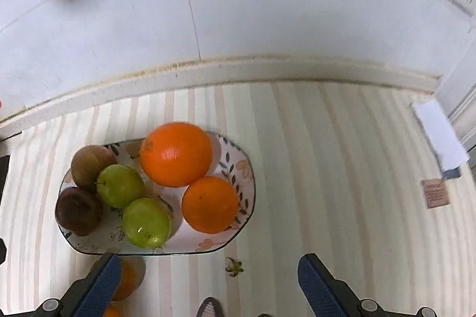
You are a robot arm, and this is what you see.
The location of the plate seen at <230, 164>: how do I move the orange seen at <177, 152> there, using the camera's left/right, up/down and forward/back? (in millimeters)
61mm to the right / 7mm down / 54mm forward
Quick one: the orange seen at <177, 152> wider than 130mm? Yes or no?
no
